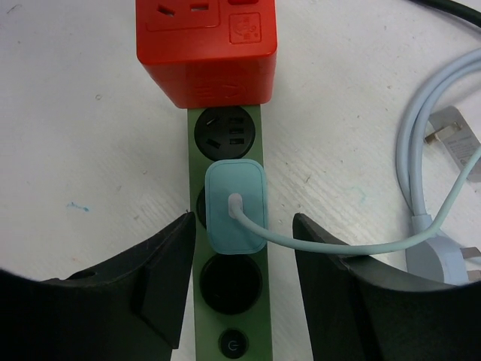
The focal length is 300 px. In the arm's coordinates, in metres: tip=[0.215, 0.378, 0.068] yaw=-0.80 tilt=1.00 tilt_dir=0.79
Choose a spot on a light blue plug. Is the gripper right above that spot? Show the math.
Light blue plug: at (237, 176)
Spot straight below the gripper: (243, 220)
Gap right in the image ≈ -0.002 m
Gap up in the image ≈ 0.018 m
Image right, in the arm's axes = (cos(yaw), sin(yaw)) = (cos(-0.80), sin(-0.80)) = (0.697, -0.717)
Image up, in the arm's axes = (-sin(yaw), cos(yaw)) = (0.717, 0.697)
Move = gap right * image right + gap up * image up = -0.002 * (0.697, -0.717) + 0.018 * (0.717, 0.697) = (0.012, 0.014) m
New position = tip + move = (0.215, 0.378) + (0.012, 0.014) = (0.227, 0.392) m
Length of the move = sqrt(0.012^2 + 0.014^2) = 0.018 m
Lined up (within 0.02 m)? 0.018 < 0.02, so yes
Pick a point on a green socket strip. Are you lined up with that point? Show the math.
Green socket strip: at (252, 323)
Spot straight below the gripper: (243, 220)
Gap right in the image ≈ 0.004 m
Gap up in the image ≈ -0.059 m
Image right, in the arm's axes = (cos(yaw), sin(yaw)) = (cos(-0.80), sin(-0.80)) = (0.697, -0.717)
Image up, in the arm's axes = (-sin(yaw), cos(yaw)) = (0.717, 0.697)
Move = gap right * image right + gap up * image up = 0.004 * (0.697, -0.717) + (-0.059) * (0.717, 0.697) = (-0.040, -0.044) m
New position = tip + move = (0.215, 0.378) + (-0.040, -0.044) = (0.175, 0.334) m
Length of the move = sqrt((-0.040)^2 + (-0.044)^2) = 0.059 m
Lined up (within 0.02 m)? 0.059 >= 0.02, so no
